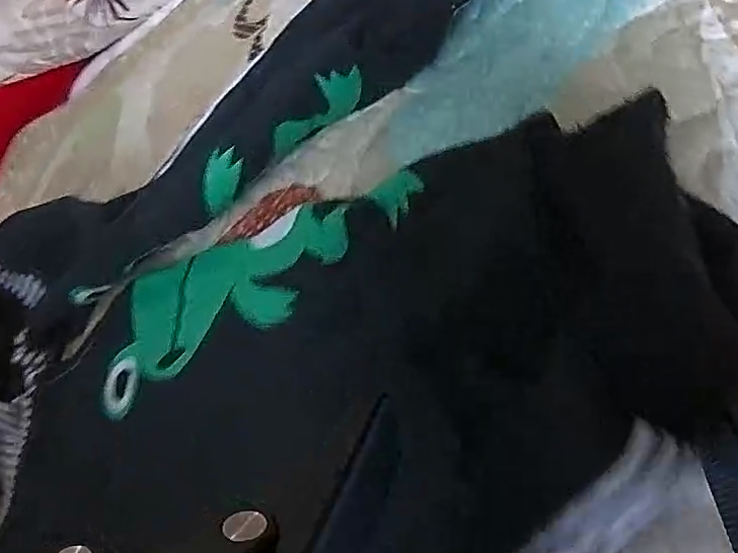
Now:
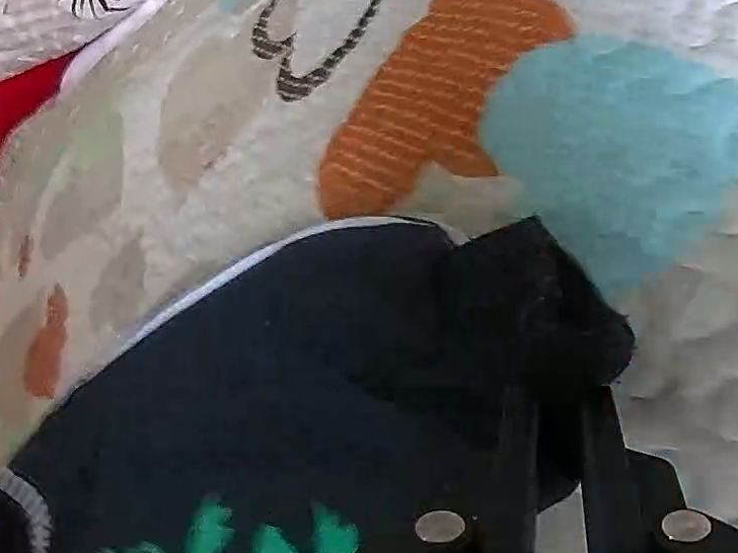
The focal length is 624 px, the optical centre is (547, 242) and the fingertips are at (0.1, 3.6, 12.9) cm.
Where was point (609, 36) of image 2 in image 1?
out of view
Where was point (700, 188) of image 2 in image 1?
[552, 69]
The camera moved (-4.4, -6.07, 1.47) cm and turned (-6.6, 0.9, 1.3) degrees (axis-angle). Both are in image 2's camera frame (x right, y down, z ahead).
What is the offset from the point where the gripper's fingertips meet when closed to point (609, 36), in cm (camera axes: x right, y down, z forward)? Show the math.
Match in image 1: out of view, so can't triangulate
Depth by eye ≈ 19.5 cm
Right of the camera ≈ 2.0 cm
Down from the camera ≈ -6.7 cm
From the fingertips = (right, down, depth) − fingertips = (2.0, -6.7, 19.5) − (0.1, 3.6, 12.9) = (1.9, -10.3, 6.6) cm
Between the fingers? no
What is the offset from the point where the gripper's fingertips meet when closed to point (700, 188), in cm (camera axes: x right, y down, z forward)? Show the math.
Match in image 1: (552, 69)
Lens distortion: small
Corrected for the turn = (552, 69) rotated by (6.6, -0.9, -1.3) degrees = (537, -11)
Disparity in y = -11 − 188 = -199 px
Pixels from centre = -11 − 242 = -253 px
Depth = (focal length × move down − pixels from centre × move ahead) ÷ disparity = (624 × (-6.07) − (-253) × 1.47) ÷ (-199) = (-3787.68 − (-371.91)) ÷ (-199) = -3415.77 ÷ (-199) = 17.2 cm
Right of the camera = (x − centre x) × depth ÷ focal length = (700 − 547) × 17.2 ÷ 624 = 4.2 cm
Down from the camera = (y − centre y) × depth ÷ focal length = (188 − 242) × 17.2 ÷ 624 = -1.5 cm
From the fingertips = (right, down, depth) − fingertips = (4.2, -1.5, 17.2) − (0.1, 3.6, 12.9) = (4.1, -5.1, 4.3) cm
Between the fingers? no
